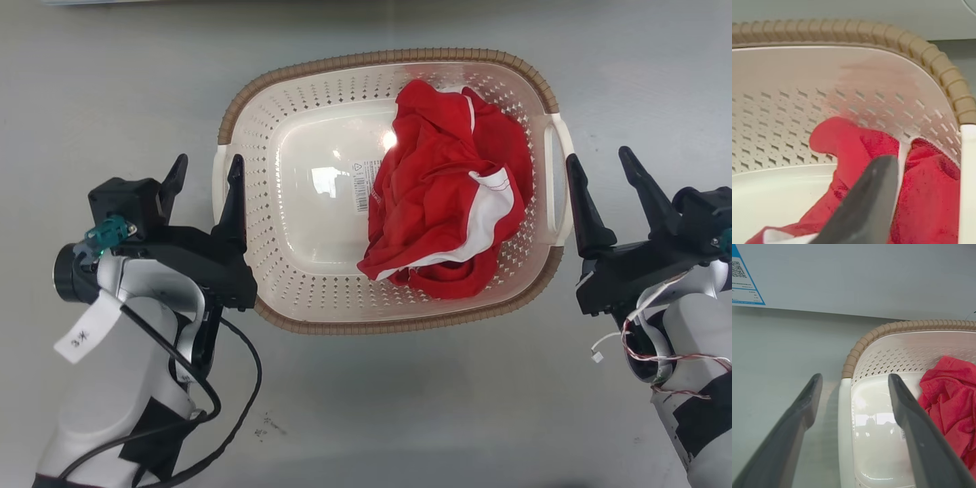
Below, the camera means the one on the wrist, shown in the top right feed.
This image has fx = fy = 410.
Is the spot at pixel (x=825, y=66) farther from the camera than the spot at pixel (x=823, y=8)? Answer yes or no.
no
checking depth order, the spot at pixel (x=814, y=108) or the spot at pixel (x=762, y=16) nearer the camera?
the spot at pixel (x=814, y=108)
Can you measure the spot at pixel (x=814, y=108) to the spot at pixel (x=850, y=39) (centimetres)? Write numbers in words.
eight centimetres
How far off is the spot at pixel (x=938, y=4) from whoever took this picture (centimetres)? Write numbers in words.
twenty-eight centimetres
